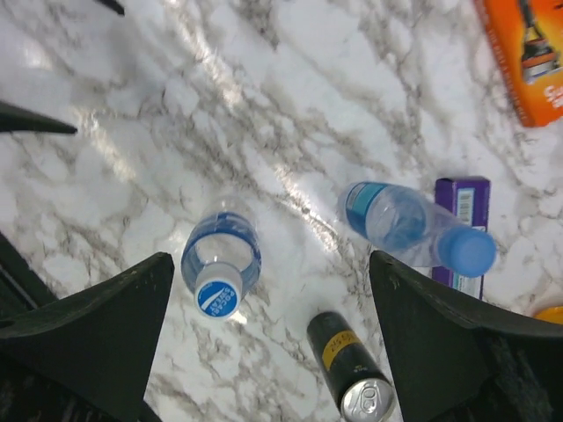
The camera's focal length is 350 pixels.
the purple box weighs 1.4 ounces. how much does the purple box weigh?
the purple box weighs 1.4 ounces.

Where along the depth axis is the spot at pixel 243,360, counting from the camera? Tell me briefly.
Estimated at 18.0 inches.

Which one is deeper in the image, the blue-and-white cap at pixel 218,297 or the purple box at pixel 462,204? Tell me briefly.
The purple box is further.

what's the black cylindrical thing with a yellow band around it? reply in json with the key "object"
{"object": "can"}

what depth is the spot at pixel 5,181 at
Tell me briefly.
It's 15.1 inches away.

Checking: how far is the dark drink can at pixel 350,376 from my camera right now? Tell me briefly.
Estimated at 12.9 inches.

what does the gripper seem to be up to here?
it looks like it's getting ready to pick up one of the items on the surface.

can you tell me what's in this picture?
a dark gripper is open over a marble-patterned surface with two clear bottles, a black can, a purple box and an orange package on it.

